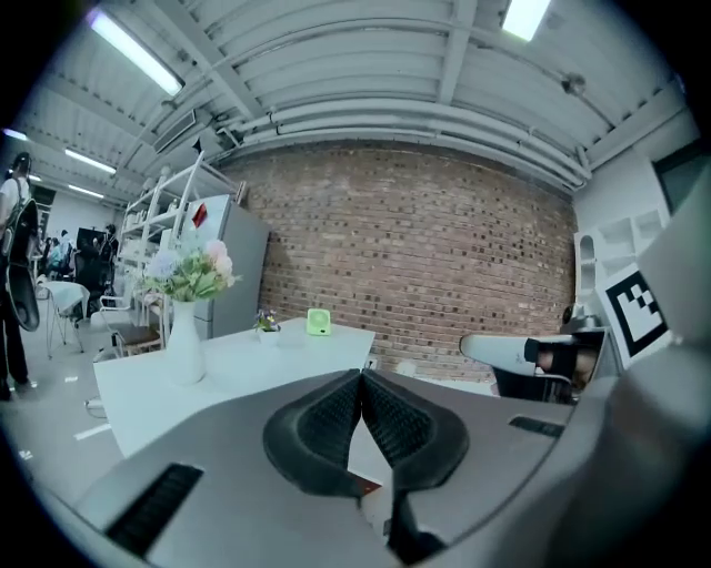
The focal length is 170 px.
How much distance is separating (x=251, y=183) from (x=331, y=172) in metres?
1.037

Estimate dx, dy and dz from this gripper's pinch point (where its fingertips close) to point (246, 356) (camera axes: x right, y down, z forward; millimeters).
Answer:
(-421, 211, 416)

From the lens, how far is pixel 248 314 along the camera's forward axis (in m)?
1.382

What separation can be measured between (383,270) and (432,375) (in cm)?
103.1

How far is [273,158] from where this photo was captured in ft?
5.314

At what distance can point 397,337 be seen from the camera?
1.366 m

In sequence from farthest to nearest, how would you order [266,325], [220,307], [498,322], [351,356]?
[498,322]
[220,307]
[351,356]
[266,325]

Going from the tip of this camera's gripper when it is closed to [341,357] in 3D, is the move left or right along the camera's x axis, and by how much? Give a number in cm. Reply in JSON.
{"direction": "left", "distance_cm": 8.1}

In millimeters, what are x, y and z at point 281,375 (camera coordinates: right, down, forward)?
(-245, 291, 475)

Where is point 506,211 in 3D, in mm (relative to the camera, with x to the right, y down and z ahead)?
(1438, -722, 1238)

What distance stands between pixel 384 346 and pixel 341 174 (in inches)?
65.93

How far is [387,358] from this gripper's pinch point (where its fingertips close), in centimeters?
141.1

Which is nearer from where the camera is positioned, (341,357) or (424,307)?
(341,357)

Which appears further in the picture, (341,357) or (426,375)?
(426,375)

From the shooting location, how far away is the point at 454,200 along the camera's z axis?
1318 millimetres

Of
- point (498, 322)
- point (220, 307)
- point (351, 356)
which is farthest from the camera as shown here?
point (498, 322)

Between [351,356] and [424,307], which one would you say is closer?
[351,356]

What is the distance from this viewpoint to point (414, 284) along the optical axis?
4.457ft

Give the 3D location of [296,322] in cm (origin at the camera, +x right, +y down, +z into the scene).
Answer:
(-46.2, 27.7, 119.6)

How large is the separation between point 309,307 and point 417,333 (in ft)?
3.190

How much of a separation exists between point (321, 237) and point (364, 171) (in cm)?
78.6

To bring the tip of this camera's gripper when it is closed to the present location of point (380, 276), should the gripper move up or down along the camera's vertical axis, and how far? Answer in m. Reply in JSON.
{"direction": "up", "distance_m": 0.126}

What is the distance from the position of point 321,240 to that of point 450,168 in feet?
4.763

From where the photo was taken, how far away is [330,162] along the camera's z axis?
150.4cm

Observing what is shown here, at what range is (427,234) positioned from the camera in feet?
4.437

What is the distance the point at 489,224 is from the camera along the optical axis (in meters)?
1.266

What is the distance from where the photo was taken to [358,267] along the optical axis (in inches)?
56.38
